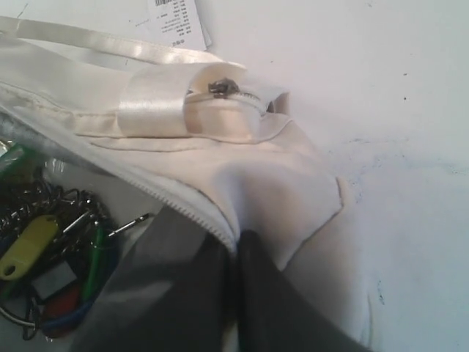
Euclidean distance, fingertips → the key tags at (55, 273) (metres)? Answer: approx 0.170 metres
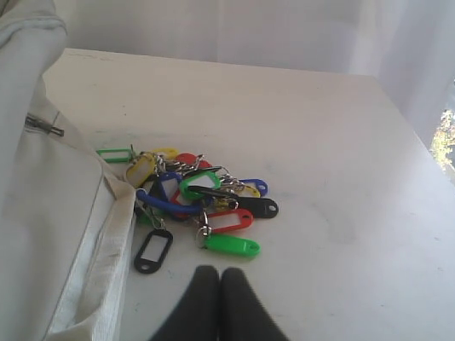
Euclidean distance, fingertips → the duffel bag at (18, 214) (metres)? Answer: approx 0.199 metres
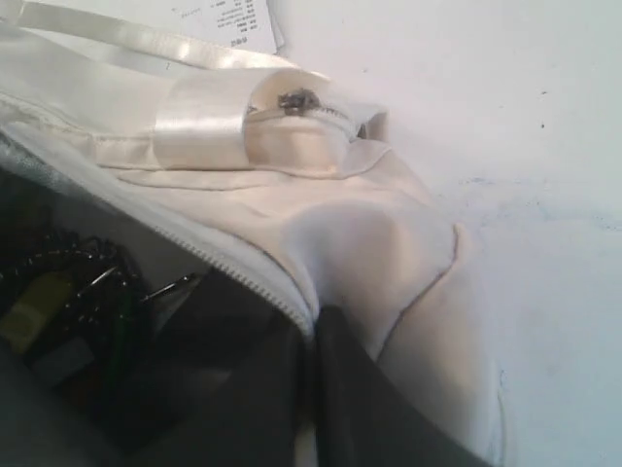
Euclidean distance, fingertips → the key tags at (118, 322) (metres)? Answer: approx 0.149 metres
